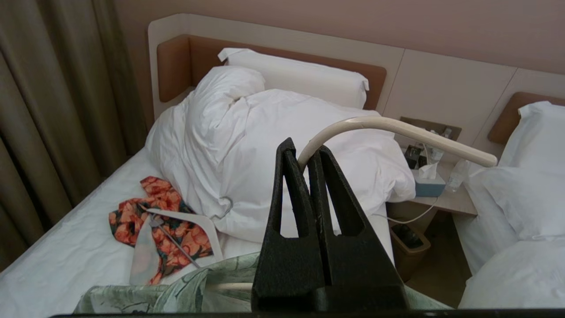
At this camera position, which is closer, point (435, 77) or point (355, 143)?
point (355, 143)

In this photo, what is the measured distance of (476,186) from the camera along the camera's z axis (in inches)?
57.29

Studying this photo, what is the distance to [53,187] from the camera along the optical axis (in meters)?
1.516

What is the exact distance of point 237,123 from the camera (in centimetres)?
103.2

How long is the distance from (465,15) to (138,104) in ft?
6.587

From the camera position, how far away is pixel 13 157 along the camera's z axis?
4.517 ft

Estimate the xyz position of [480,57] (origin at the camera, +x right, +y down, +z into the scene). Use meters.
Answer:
(1.007, -0.524, 1.431)

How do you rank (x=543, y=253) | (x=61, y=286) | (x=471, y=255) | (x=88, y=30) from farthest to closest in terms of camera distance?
1. (x=88, y=30)
2. (x=471, y=255)
3. (x=543, y=253)
4. (x=61, y=286)

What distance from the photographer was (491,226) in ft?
4.154

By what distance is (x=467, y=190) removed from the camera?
1.513m

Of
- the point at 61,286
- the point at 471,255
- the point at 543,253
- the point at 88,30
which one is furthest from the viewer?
the point at 88,30

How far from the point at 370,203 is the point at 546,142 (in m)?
0.987

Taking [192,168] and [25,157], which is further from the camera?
[25,157]

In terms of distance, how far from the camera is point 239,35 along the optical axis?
1551 mm

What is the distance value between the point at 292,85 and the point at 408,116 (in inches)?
28.53

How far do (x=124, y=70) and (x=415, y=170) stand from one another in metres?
1.870

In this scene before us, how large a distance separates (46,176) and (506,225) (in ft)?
7.293

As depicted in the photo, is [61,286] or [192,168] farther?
[192,168]

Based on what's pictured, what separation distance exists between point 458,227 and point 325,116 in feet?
3.333

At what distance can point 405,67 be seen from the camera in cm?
149.9

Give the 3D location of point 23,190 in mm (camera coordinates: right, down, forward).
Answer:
(-1305, 154, 1409)

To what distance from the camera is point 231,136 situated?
1013 millimetres

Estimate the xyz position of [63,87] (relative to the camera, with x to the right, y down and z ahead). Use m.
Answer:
(-1.212, -0.401, 1.551)
